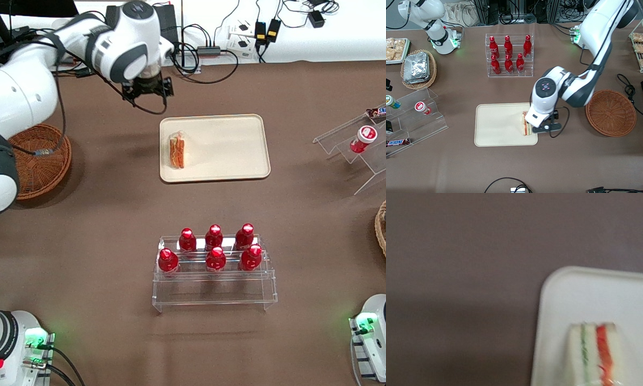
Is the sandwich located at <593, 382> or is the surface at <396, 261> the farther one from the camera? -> The surface at <396, 261>
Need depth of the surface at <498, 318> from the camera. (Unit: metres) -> 0.355 m
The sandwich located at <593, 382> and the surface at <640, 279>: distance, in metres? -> 0.126 m
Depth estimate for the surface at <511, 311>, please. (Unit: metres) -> 0.354 m
